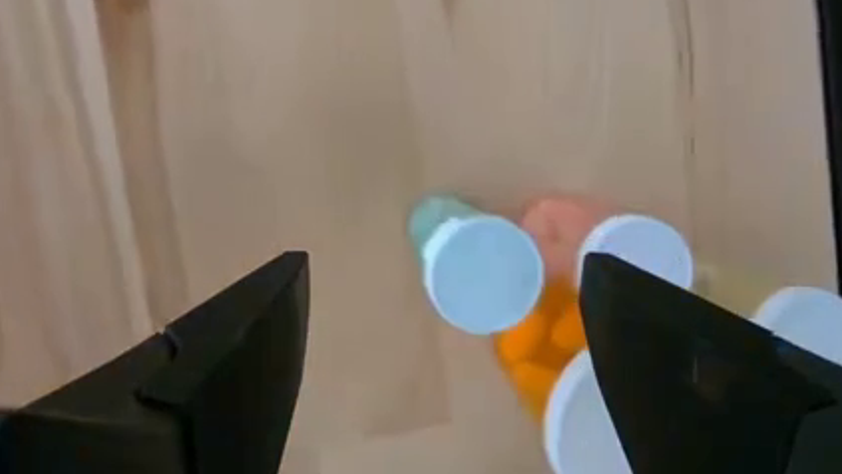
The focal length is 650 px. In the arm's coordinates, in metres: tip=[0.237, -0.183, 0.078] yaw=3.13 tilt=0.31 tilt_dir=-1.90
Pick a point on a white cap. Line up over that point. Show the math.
White cap: pixel (484, 265)
Spot straight below the gripper: (401, 216)
Error right in the image ≈ 0.015 m
Error up in the image ≈ -0.006 m
Image right, in the arm's axes = (cos(yaw), sin(yaw)) = (cos(3.13), sin(3.13)) = (-1.000, 0.012)
Image up, in the arm's axes = (-sin(yaw), cos(yaw)) = (-0.012, -1.000)
Move = error right × image right + error up × image up = 0.015 × (-1.000, 0.012) + (-0.006) × (-0.012, -1.000) = (-0.015, 0.006) m
New position = tip + move = (0.237, -0.183) + (-0.015, 0.006) = (0.222, -0.177) m
Length of the move = √((-0.015)² + 0.006²) = 0.016 m
Lined up to begin with (within 0.02 m)? 0.016 < 0.02, so yes
